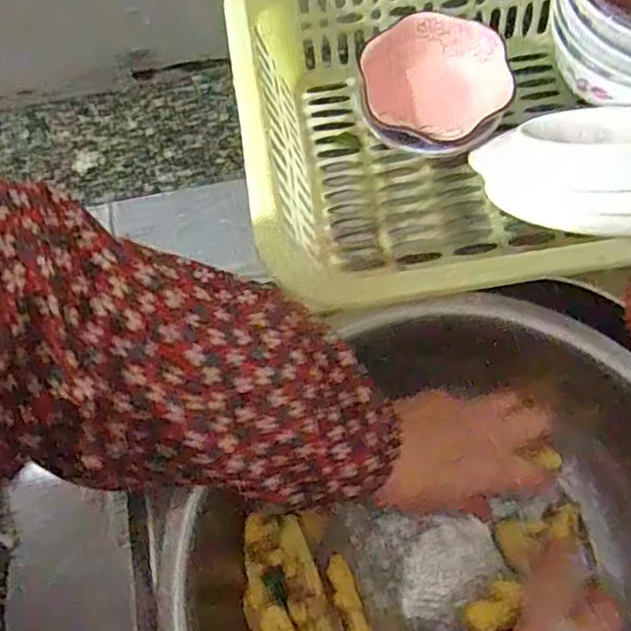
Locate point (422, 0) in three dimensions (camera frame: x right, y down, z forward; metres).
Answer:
(0.074, -0.219, 0.440)

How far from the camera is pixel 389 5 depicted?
441 millimetres

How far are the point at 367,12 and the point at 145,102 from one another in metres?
0.18

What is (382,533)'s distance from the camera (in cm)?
46.8

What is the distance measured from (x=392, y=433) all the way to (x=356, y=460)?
0.113 ft

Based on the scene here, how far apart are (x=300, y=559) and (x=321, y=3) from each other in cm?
38.0

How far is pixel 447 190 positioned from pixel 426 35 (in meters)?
0.11

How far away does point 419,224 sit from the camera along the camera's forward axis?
430 millimetres

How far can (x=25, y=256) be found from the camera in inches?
8.59

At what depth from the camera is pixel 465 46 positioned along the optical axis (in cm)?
43.2

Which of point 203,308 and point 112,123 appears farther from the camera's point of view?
point 112,123

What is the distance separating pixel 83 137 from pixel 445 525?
0.39 meters

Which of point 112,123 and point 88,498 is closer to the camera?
point 88,498

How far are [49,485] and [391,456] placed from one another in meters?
0.20

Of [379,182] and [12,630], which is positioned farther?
[379,182]

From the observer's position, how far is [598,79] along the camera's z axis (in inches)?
15.50

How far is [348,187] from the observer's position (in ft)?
1.45

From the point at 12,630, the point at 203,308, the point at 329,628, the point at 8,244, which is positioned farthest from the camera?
the point at 329,628

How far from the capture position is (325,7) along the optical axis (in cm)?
43.6

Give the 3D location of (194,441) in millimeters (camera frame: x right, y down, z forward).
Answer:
(-52, 54, 271)

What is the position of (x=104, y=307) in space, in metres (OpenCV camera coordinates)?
(-0.081, -0.003, 0.242)

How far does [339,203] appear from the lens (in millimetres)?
437

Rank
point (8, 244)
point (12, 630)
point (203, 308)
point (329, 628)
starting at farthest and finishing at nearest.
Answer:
point (329, 628), point (12, 630), point (203, 308), point (8, 244)
